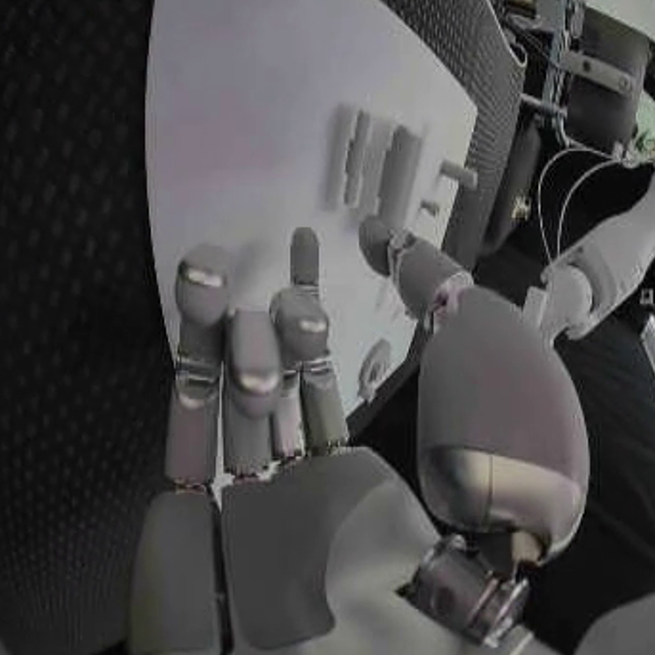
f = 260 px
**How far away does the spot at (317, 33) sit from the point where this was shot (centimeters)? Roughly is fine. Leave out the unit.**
10

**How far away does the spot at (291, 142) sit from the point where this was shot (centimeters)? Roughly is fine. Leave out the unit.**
13

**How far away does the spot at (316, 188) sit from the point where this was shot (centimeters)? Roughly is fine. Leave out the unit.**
15

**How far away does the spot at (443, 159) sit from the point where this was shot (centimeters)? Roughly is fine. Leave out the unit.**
23

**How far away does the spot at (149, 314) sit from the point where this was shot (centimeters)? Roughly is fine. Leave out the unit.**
12

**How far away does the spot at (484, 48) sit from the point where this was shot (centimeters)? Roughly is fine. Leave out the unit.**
22

